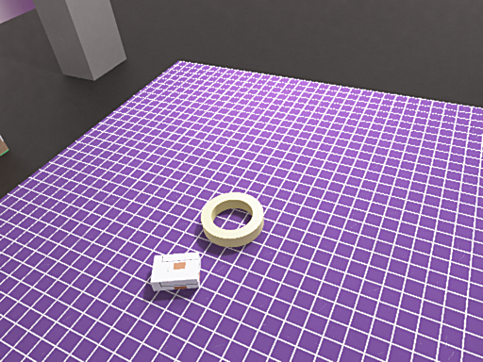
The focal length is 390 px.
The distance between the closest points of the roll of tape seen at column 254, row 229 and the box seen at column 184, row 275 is 4.2 cm.
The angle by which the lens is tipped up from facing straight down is 48 deg.
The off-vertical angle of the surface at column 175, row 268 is 90 deg.
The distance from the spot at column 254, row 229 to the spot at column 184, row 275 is 14.1 cm.
